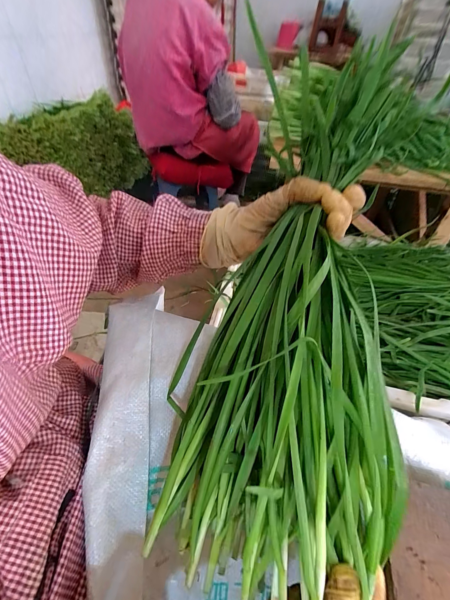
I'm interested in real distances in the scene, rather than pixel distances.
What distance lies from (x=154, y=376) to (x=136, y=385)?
22mm

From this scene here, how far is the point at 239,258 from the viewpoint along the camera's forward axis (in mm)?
327

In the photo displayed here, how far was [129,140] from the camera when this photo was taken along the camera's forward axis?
1.75m

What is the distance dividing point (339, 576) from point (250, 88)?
274.0cm

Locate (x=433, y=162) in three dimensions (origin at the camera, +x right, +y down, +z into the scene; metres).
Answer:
(0.434, -0.281, 0.634)

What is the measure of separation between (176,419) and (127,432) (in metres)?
0.05

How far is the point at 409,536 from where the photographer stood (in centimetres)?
20.5

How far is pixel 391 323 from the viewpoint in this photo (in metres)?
0.50

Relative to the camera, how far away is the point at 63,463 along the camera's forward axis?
243 millimetres

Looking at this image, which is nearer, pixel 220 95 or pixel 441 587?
pixel 441 587

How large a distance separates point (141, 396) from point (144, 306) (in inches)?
4.56

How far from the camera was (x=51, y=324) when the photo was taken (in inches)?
8.54

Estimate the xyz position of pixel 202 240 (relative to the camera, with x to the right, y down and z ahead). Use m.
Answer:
(-0.027, -0.064, 0.326)

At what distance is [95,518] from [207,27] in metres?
1.20

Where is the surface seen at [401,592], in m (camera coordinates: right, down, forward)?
(0.124, 0.206, 0.181)

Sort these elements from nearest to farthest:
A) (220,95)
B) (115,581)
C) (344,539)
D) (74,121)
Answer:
1. (344,539)
2. (115,581)
3. (220,95)
4. (74,121)

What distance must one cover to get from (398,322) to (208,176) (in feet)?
3.45

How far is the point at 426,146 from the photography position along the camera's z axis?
27.23 inches

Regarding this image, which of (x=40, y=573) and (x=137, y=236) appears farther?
(x=137, y=236)

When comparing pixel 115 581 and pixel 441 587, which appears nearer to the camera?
pixel 441 587

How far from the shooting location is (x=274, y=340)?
20.6 cm

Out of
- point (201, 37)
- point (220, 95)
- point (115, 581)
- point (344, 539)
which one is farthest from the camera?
point (220, 95)

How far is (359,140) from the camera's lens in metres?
0.27
